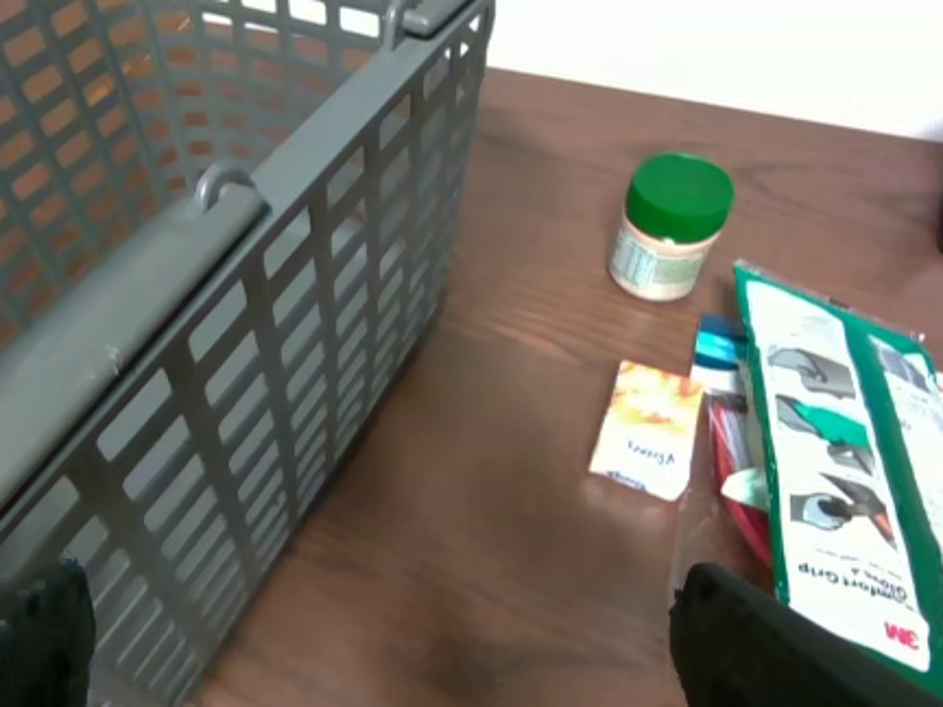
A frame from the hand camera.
<question>Left or right: where is the packet located at (893, 574) relative to the jaws?
A) right B) left</question>
<answer>A</answer>
<question>How much reach is still needed along the approach axis to get level with the packet located at (893, 574)?
A) 12 inches B) 6 inches C) 3 inches</question>
<answer>B</answer>
